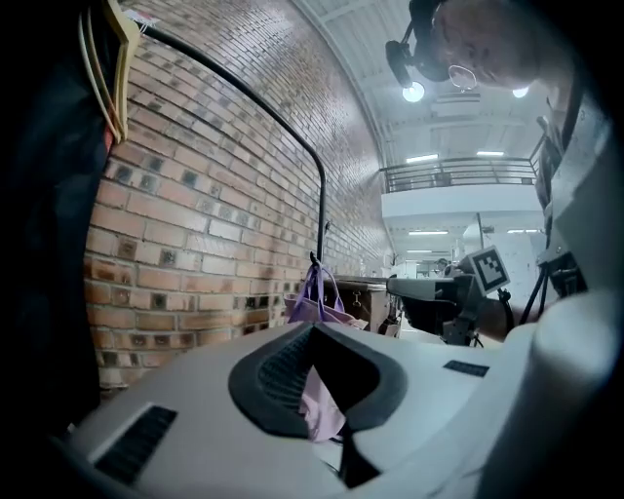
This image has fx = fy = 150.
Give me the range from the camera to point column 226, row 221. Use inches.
18.6 inches
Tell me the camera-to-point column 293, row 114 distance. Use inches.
29.7 inches
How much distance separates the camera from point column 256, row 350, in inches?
2.7 inches
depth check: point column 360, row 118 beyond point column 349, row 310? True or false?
true
